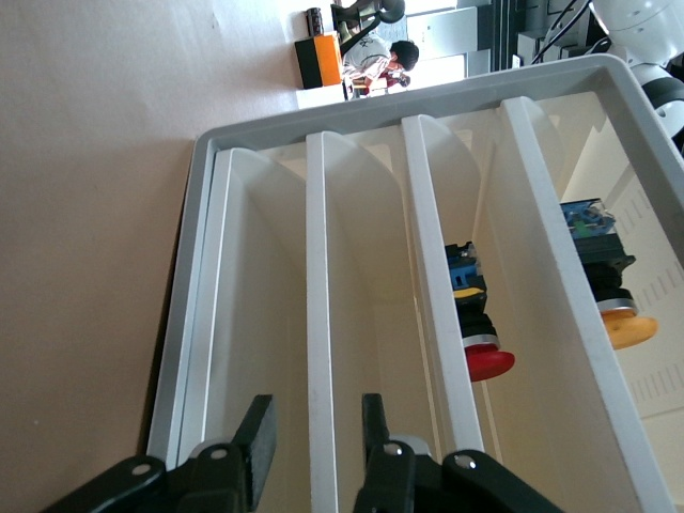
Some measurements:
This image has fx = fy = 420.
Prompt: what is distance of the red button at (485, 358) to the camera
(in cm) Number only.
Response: 22.1

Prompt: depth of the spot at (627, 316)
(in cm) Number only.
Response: 20.4

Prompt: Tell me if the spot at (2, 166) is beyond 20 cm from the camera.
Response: no

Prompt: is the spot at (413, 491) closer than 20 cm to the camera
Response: yes

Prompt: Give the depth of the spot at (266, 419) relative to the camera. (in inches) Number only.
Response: 5.8

